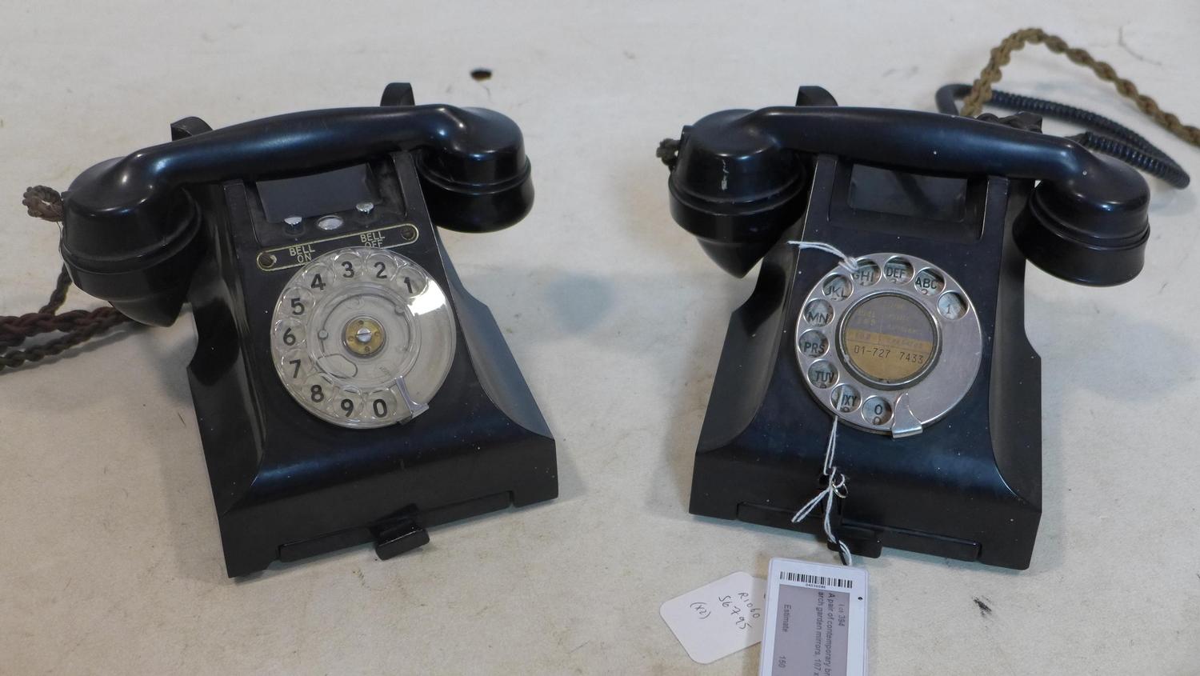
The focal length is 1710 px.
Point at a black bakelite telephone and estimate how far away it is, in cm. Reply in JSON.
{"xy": [890, 314], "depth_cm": 73.5}
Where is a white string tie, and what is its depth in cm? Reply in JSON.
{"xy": [830, 496], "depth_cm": 72.5}
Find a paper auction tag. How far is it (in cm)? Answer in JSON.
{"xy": [718, 618], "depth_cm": 72.8}
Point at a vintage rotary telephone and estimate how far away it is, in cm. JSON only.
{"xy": [326, 318], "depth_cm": 73.1}
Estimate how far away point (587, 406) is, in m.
0.835
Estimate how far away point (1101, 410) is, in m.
0.831
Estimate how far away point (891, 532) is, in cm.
74.5
